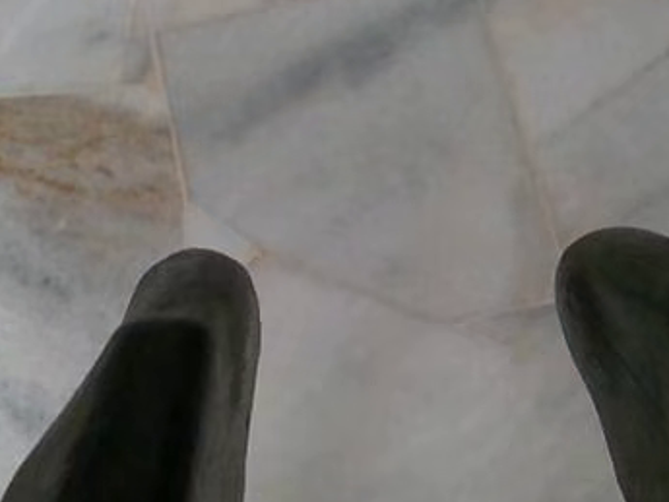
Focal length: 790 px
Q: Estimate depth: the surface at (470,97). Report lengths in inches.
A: Roughly 28.5 in.
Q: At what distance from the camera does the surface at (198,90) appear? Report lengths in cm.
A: Roughly 72.5 cm.
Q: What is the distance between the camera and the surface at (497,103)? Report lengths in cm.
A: I'd estimate 72.2 cm.
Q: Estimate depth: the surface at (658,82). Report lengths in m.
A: About 0.732 m from the camera.
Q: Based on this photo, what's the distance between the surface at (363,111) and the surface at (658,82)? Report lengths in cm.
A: 27.5 cm or so.
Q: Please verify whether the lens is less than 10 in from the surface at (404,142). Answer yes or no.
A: No.
